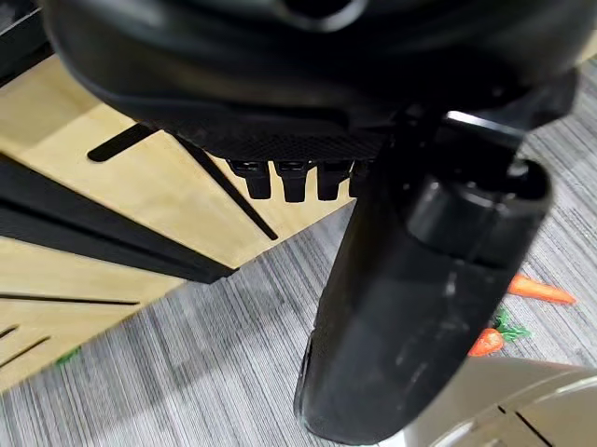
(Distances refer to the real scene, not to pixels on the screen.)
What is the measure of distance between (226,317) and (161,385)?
0.222 metres

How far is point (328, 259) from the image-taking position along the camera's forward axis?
68.4 centimetres

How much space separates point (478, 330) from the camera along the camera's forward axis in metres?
0.060

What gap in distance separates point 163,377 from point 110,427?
0.176 m

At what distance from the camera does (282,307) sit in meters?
0.678

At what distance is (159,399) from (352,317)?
2.659 ft

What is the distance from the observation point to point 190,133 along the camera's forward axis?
2.42 inches

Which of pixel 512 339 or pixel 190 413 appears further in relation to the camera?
pixel 190 413

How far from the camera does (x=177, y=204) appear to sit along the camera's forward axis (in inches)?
13.66

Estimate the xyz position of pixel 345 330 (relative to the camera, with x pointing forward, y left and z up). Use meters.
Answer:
(0.072, -0.009, -0.024)

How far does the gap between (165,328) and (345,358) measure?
0.768 metres

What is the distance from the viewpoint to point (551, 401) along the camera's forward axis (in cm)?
16.1

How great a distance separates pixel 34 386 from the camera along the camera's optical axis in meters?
0.729

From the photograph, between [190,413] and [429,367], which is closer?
[429,367]

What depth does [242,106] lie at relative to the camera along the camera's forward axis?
0.161 feet

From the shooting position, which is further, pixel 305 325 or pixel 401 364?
pixel 305 325

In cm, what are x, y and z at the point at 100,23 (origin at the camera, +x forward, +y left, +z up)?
(3.8, 2.8, 2.8)

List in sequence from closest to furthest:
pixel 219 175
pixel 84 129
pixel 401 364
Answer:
pixel 401 364, pixel 84 129, pixel 219 175

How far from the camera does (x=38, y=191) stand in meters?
0.240

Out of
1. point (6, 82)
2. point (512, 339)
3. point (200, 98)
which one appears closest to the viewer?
point (200, 98)

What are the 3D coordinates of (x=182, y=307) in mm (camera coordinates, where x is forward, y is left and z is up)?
(717, 326, -184)

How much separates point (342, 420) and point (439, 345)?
0.156ft

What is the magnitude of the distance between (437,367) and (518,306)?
2.170 ft
